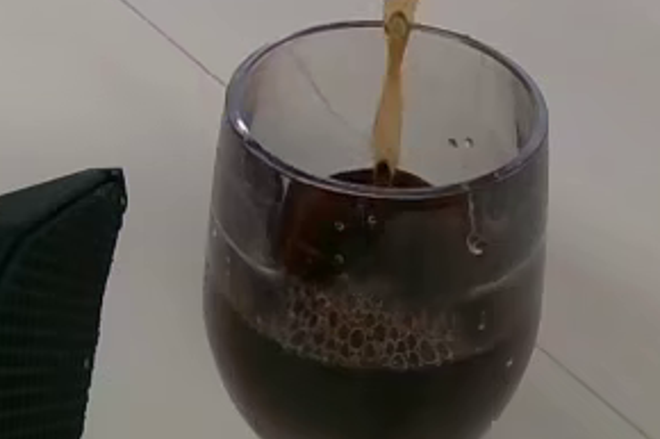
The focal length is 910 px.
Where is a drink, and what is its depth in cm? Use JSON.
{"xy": [372, 362], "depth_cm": 16.1}
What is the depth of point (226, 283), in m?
0.173
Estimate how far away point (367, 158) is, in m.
0.202
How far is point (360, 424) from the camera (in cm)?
16.8
